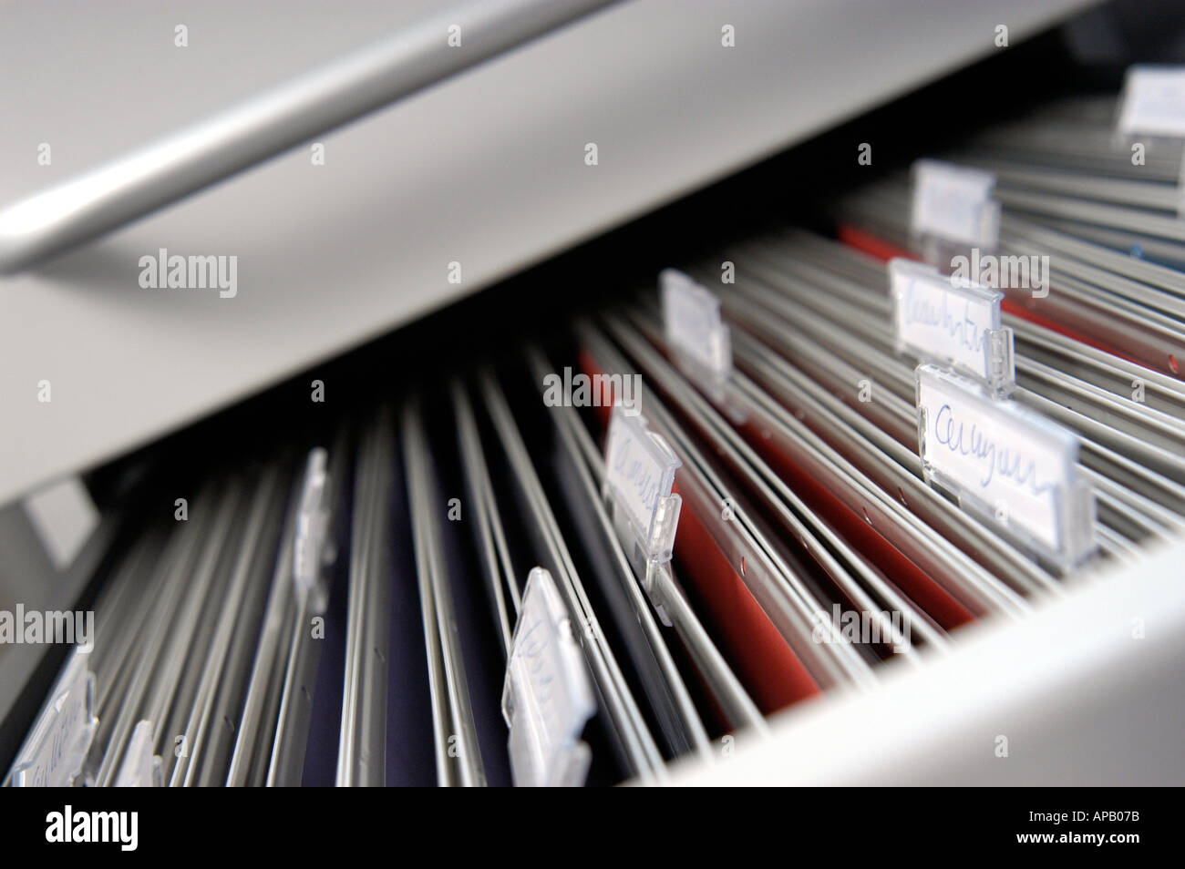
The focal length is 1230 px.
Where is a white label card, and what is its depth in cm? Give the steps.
Location: (548, 692)
Opposite edges: (540, 567), (550, 785)
Apparent size = sqrt((550 - 540)^2 + (785 - 567)^2) = 218 px
True size ≈ 4.8 cm
Distance = focal length * true size / apparent size = 1230 * 4.8 / 218 = 27.1 cm
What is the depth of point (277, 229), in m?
0.38
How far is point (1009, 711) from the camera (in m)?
0.23
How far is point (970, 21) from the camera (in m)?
0.40
